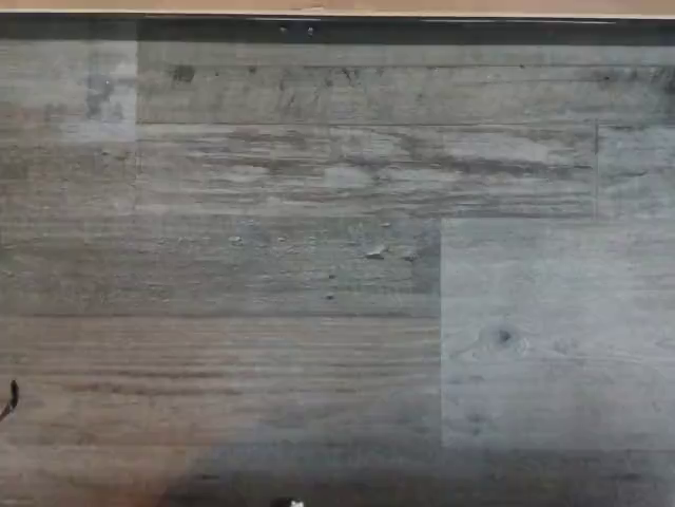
> Please tell me the depth of pixel x=157, y=481 as seen from the camera. (in centimetres) Number only.
51.3
> Please tell me the depth of pixel x=316, y=486 as seen from the camera. (in centimetres) Number only.
51.1
> Please tell me the depth of pixel x=432, y=174 as seen from the camera. (in centimetres) Number only.
51.6
> Please tell me the depth of pixel x=312, y=125 as seen from the camera. (in centimetres) Number only.
51.9
> Please tell me the depth of pixel x=634, y=86 as seen from the camera. (in centimetres) Number only.
51.6
> Please tell me the depth of pixel x=341, y=409 as seen from the camera. (in centimetres) Number only.
51.2
> Could you tell me how far apart pixel x=634, y=86 and pixel x=312, y=125 really are? (in centimetres) Number only.
26.1
> the depth at pixel x=187, y=365? (in centimetres) Number only.
51.5
